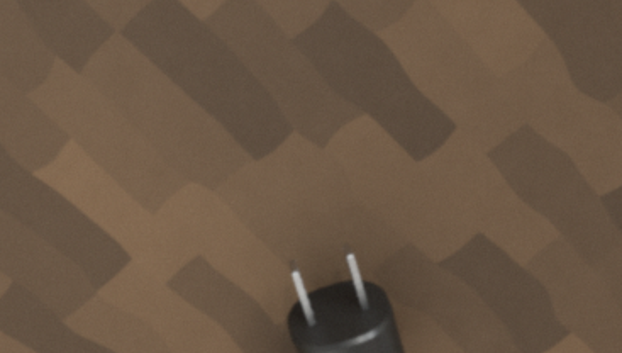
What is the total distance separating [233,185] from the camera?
200 mm

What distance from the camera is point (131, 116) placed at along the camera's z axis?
0.19 m

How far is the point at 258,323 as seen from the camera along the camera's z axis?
0.710 ft

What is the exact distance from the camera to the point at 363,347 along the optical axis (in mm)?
193

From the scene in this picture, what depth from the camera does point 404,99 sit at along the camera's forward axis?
0.20 m
